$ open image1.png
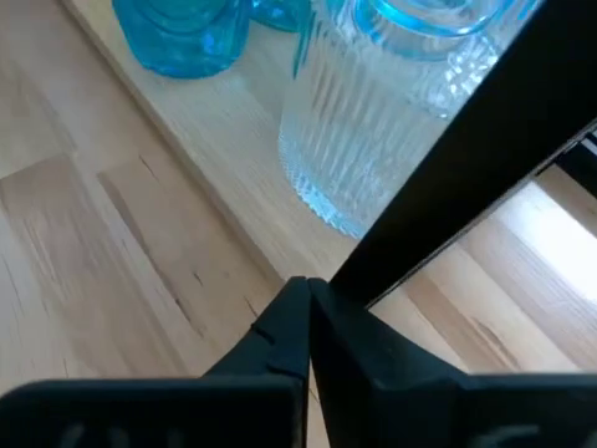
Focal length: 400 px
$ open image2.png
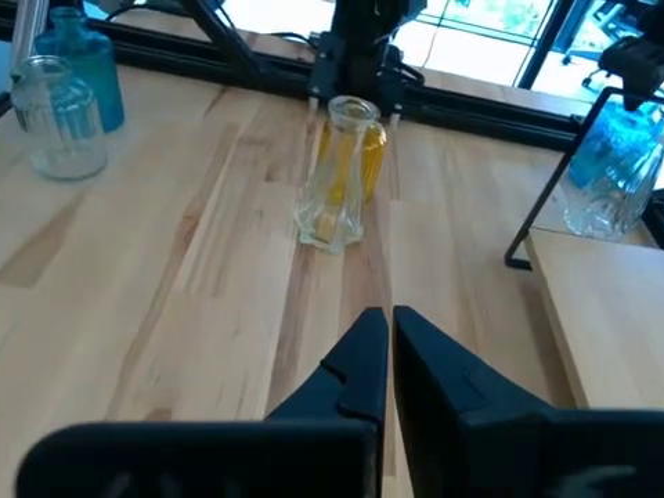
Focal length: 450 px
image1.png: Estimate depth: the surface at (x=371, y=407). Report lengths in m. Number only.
0.062
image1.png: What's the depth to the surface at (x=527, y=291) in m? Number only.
0.205
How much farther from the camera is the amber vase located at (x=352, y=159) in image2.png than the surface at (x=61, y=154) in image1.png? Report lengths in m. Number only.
0.163
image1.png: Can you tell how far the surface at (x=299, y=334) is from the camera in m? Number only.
0.072
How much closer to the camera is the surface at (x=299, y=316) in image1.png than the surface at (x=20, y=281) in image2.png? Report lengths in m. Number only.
0.254
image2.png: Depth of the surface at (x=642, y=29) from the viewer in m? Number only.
0.392
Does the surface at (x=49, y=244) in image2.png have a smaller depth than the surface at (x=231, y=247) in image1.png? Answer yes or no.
no
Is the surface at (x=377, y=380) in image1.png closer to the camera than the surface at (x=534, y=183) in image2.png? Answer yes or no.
yes
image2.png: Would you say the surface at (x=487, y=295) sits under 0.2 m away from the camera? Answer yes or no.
no
